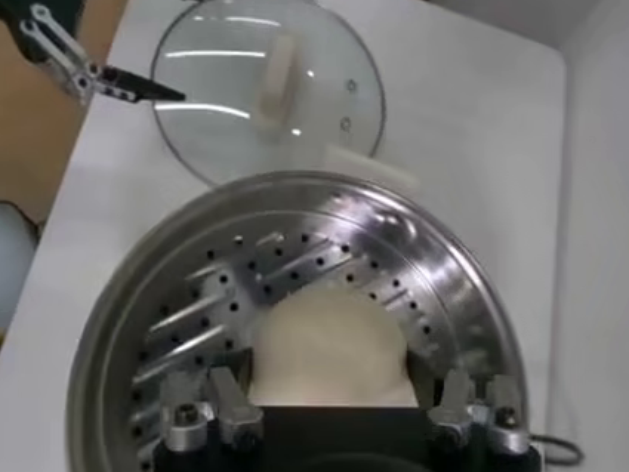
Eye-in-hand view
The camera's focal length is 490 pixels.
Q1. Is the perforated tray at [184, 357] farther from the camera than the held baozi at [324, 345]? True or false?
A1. True

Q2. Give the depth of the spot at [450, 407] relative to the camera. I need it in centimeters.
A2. 15.7

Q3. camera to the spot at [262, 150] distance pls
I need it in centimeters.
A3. 56.3

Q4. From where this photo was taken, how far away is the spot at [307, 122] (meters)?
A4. 0.583

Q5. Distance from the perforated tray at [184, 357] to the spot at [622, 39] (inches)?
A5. 25.4

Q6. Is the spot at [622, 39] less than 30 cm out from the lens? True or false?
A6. False

